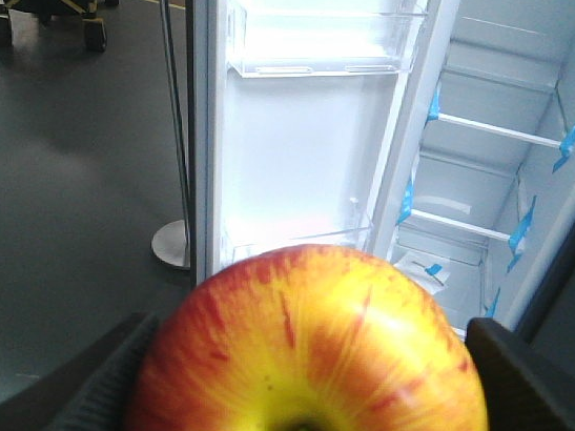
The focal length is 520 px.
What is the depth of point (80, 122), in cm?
267.5
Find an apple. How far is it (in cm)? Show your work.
Pixel: (308, 371)
Endpoints: (141, 368), (474, 368)
Size in pixels = 474 − 141 = 333 px
True size ≈ 6.0 cm
Distance from the camera = focal length × true size ÷ size in pixels = 520 × 6.0 ÷ 333 = 9.4 cm
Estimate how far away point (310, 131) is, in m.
0.876
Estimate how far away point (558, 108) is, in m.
1.262
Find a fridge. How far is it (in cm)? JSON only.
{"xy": [436, 129], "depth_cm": 148.9}
